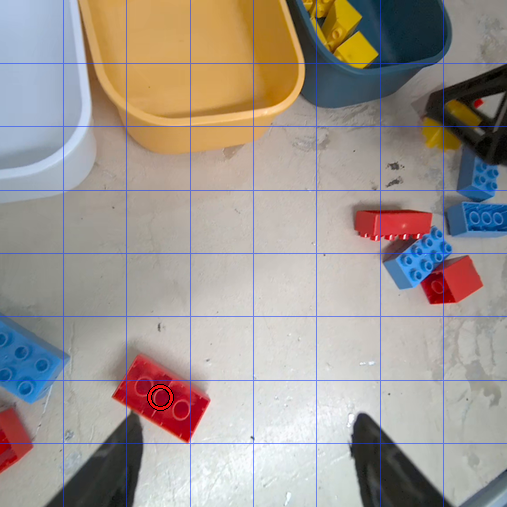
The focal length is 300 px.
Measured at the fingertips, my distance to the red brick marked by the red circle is 149 mm.
